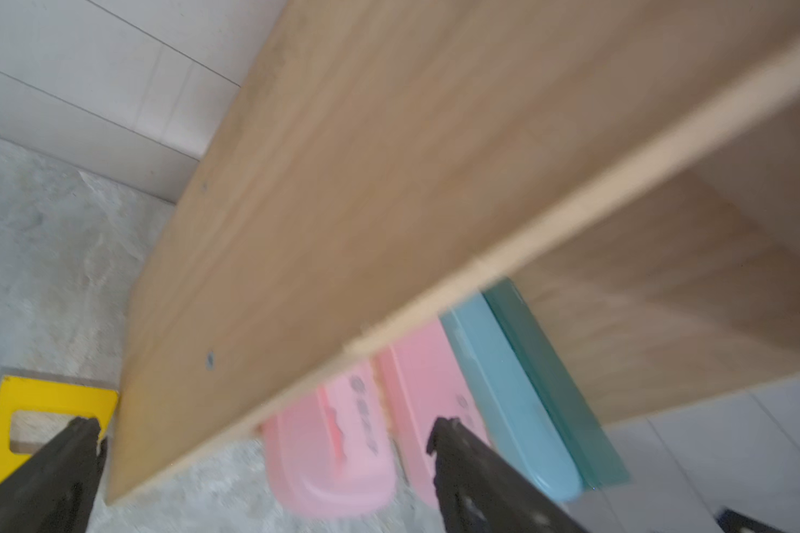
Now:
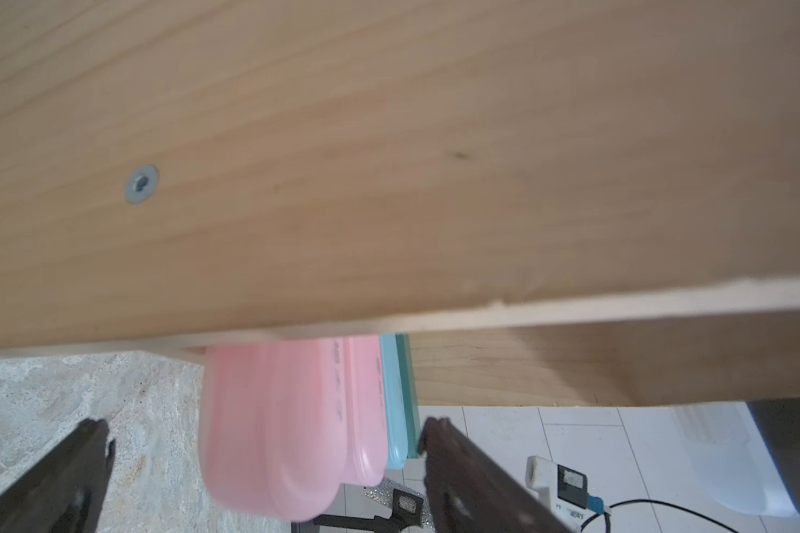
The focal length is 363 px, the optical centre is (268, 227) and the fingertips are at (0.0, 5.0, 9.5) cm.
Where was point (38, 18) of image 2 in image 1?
[165, 271]
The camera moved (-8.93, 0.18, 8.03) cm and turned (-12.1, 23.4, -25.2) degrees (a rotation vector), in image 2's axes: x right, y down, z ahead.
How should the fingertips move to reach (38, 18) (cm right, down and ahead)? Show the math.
Match in image 1: (165, 271)
Lens distortion: small, but non-square pixels can throw off triangulation
Depth by eye ≈ 17.1 cm
Right of the camera ≈ -10.8 cm
Down from the camera ≈ -9.3 cm
From the fingertips = (right, down, depth) - fingertips = (-10.8, -9.3, 17.1) - (0.0, 5.0, 9.5) = (-10.8, -14.3, 7.6) cm
Between the fingers? no
